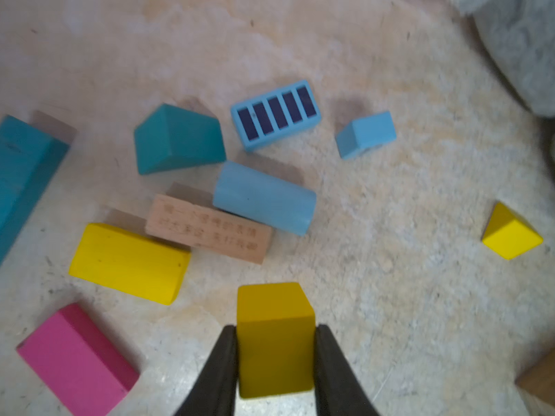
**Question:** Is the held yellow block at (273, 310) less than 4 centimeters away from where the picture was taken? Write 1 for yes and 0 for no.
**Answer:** 0

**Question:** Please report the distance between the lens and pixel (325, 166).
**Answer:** Roughly 18 centimeters from the viewpoint.

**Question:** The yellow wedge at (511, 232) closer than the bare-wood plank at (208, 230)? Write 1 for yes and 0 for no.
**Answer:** 0

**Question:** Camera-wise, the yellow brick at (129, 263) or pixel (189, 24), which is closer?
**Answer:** the yellow brick at (129, 263)

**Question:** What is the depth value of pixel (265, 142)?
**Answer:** Depth: 16 centimeters.

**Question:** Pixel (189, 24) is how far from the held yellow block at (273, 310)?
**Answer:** The distance is about 19 centimeters.

